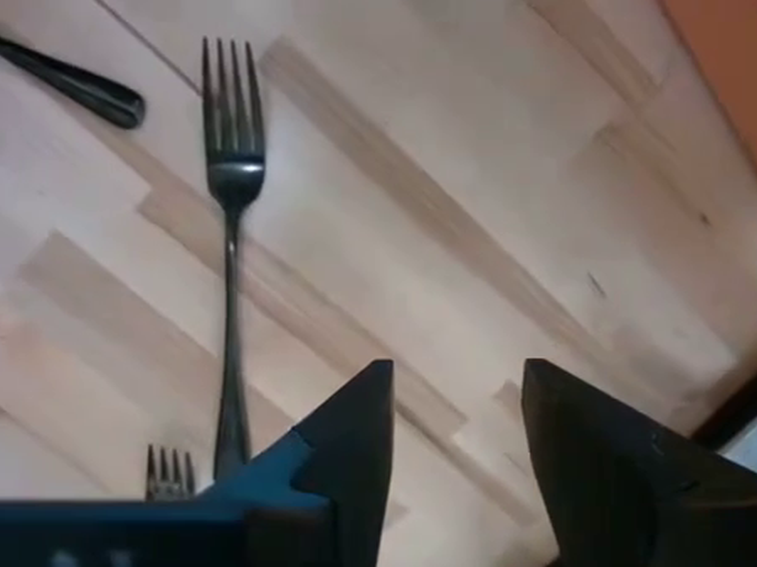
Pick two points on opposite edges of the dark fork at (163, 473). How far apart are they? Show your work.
Physical span ≈ 2.2 cm
Edges: (147, 473), (192, 473)
Span in the image = 192 - 147 = 45 px
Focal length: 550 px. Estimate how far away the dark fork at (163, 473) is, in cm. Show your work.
Distance from the camera = focal length × physical span / span in the image = 550 × 2.2 / 45 = 26.9 cm
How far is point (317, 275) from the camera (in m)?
0.255
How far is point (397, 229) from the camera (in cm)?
25.2
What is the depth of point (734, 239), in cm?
26.3
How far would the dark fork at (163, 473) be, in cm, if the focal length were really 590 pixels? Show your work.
Distance from the camera = focal length × physical span / span in the image = 590 × 2.2 / 45 = 28.8 cm
